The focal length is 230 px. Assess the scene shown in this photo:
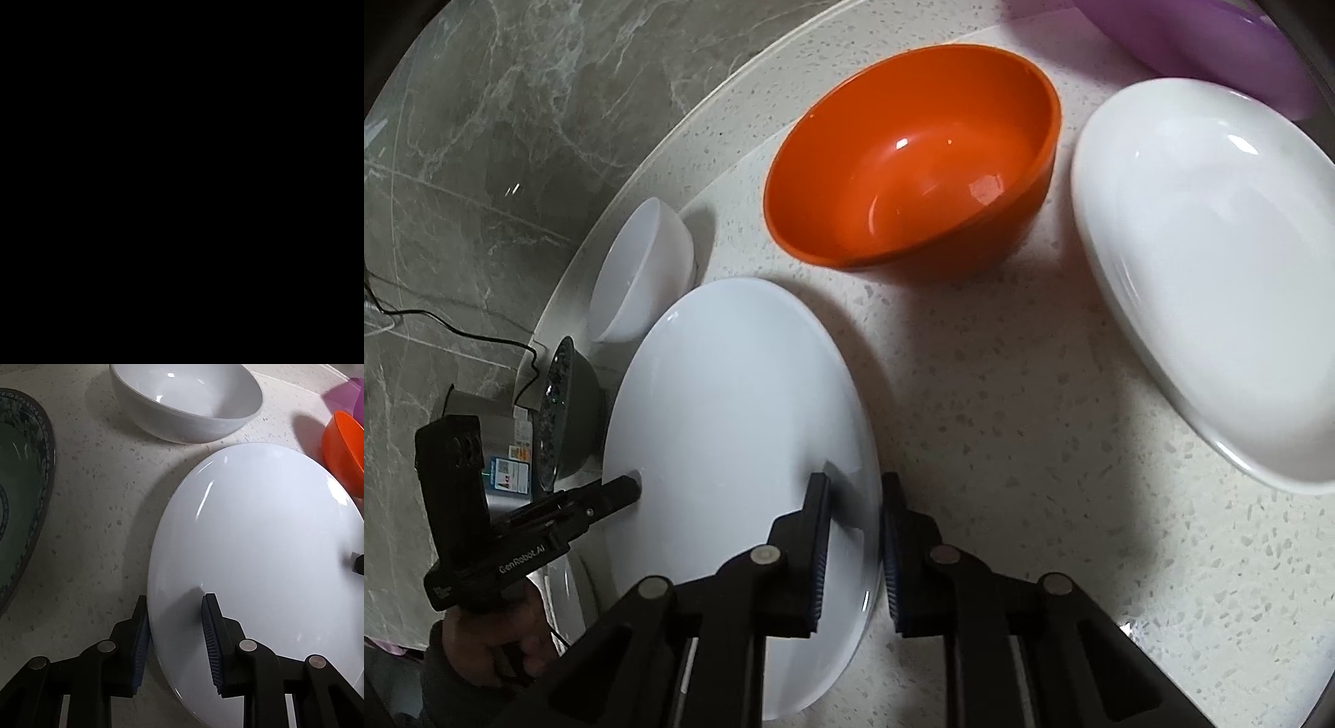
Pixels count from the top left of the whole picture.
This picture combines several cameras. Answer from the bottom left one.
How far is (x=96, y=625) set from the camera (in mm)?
107

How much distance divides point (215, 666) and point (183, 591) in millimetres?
47

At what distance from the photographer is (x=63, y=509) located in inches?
4.56

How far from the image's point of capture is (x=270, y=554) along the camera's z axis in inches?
5.81

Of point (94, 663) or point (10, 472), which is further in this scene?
point (10, 472)

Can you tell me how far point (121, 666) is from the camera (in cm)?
7.0

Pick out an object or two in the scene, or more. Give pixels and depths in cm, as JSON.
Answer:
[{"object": "large white plate", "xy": [263, 573], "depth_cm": 14.3}, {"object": "white bowl", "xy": [185, 396], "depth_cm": 16.0}, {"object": "speckled counter", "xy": [94, 512], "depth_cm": 12.0}]

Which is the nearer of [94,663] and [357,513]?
[94,663]

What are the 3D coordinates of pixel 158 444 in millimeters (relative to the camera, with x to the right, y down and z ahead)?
(-15, -67, 142)

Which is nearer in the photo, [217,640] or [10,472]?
[217,640]

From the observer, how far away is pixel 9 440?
4.20 inches

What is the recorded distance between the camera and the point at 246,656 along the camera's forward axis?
0.233 ft

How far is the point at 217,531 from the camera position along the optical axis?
5.34 inches

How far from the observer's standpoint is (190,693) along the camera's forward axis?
0.10 m

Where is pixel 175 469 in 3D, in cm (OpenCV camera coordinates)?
(-0.4, -4.9, 14.1)

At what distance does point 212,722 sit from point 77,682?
3.22 inches

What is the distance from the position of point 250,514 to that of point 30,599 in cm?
14.2

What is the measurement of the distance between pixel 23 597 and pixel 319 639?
19.9cm
